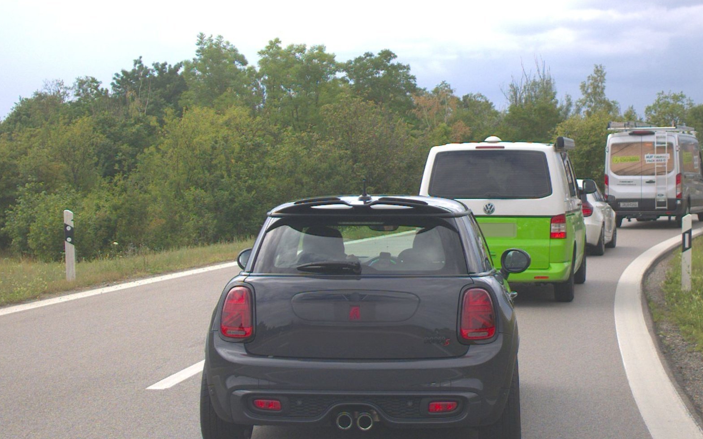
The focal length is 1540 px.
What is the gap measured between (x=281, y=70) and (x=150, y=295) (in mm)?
42500

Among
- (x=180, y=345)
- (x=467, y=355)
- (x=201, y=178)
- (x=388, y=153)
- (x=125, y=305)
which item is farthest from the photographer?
(x=388, y=153)

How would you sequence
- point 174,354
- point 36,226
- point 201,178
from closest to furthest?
1. point 174,354
2. point 36,226
3. point 201,178

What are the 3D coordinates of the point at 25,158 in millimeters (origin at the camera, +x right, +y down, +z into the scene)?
(-10434, -1947, 49197)

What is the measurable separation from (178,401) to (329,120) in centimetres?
5112

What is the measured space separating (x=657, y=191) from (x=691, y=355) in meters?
25.3

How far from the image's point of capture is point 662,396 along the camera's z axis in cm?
1080

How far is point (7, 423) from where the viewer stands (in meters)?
9.70

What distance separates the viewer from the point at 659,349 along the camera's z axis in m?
13.6

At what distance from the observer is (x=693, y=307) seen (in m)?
18.0

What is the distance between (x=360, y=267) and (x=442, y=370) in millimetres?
1923

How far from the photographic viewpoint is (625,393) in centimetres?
1101

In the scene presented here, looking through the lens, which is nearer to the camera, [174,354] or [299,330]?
[299,330]

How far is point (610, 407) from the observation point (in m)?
10.2

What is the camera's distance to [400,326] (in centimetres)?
794

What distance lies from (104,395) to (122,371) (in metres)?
1.47

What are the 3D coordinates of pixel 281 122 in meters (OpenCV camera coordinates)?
(-2.48, -3.39, 53.91)

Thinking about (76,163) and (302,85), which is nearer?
(76,163)

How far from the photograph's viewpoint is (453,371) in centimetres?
776

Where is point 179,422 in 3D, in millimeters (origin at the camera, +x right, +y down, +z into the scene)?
(-1079, 1263, 9644)

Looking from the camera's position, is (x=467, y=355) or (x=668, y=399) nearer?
(x=467, y=355)

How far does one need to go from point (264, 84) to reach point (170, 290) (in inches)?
1640

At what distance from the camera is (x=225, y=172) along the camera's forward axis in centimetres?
4730
